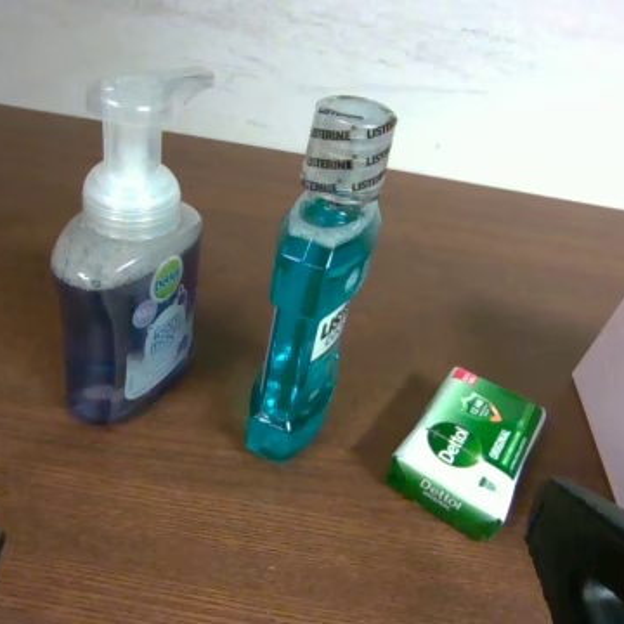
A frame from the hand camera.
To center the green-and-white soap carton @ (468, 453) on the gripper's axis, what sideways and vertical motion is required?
98mm right and 112mm down
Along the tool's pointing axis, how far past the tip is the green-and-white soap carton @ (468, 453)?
148mm
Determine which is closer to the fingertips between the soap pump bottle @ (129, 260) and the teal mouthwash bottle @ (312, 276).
the teal mouthwash bottle
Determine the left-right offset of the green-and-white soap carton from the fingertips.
98mm right
